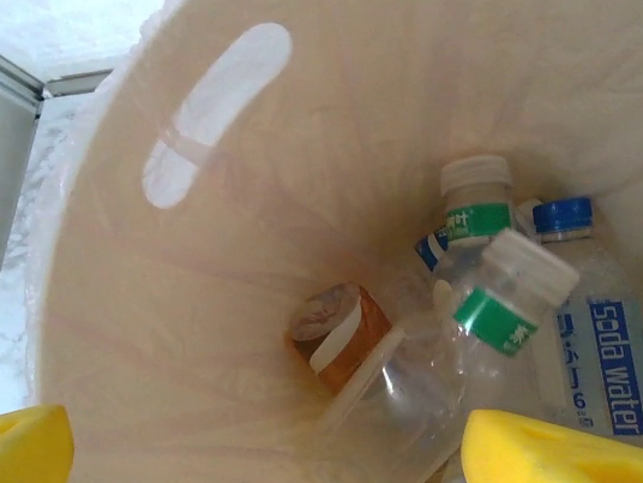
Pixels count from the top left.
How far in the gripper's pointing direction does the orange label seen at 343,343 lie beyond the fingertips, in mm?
Still 158mm.
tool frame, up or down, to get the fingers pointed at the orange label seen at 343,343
It's down in the gripper's frame.
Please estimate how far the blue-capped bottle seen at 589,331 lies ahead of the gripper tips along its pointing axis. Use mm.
Roughly 164mm ahead of the tips.
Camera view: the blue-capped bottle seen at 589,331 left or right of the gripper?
Right, that's it.
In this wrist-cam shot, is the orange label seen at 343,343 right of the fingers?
yep
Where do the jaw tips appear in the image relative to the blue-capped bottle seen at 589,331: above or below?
In the image, the jaw tips are below the blue-capped bottle seen at 589,331.
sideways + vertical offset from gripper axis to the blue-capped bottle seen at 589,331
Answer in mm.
Shift 190mm right and 87mm down.
